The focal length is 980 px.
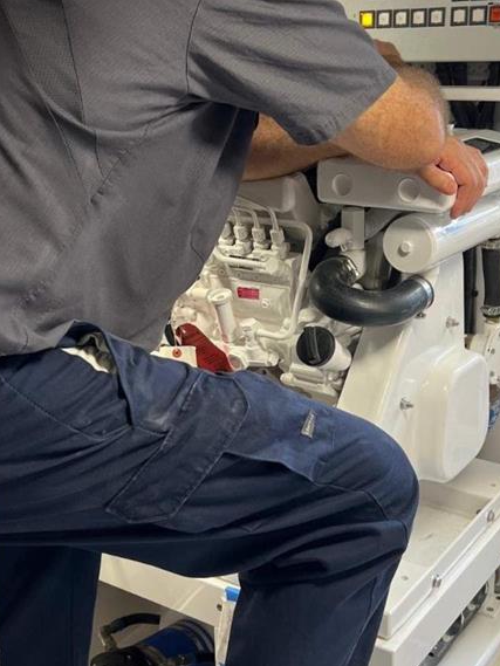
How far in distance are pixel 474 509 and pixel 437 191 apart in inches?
49.1

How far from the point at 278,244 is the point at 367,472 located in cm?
90

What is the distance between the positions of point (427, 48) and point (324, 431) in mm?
1431

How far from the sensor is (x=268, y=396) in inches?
63.7

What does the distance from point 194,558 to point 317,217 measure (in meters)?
1.05

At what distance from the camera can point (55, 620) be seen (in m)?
1.92

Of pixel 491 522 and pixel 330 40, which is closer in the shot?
pixel 330 40

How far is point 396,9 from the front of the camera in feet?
8.81

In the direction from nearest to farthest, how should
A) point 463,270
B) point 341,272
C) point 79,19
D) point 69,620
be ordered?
point 79,19
point 69,620
point 341,272
point 463,270

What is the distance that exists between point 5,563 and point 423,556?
124cm

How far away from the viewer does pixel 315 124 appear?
1.49m

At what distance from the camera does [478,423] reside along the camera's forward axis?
269 centimetres

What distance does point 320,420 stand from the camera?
1655mm

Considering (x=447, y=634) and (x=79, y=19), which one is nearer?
(x=79, y=19)

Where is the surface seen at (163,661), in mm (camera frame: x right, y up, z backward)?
(-221, -840, -2531)

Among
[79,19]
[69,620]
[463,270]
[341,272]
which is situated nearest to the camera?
[79,19]

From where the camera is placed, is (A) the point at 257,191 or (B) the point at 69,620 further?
(A) the point at 257,191

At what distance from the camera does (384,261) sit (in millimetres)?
2392

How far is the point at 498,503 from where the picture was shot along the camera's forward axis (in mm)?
2974

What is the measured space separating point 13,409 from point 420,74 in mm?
1064

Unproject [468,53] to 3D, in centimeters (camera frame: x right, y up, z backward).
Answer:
(59, 75, -258)

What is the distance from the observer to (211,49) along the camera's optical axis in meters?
1.40

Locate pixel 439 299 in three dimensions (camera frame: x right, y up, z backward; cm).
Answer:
(50, 9, -256)
